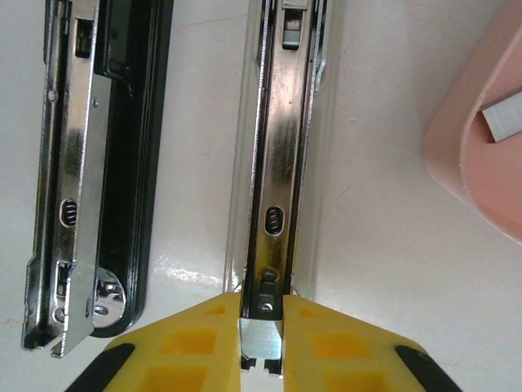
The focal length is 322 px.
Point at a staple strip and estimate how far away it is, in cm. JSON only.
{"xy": [261, 337], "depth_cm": 9.6}
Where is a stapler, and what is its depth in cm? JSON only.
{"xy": [277, 164], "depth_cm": 9.4}
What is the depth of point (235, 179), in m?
0.126
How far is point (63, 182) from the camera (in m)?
0.105
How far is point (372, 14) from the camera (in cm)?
11.0
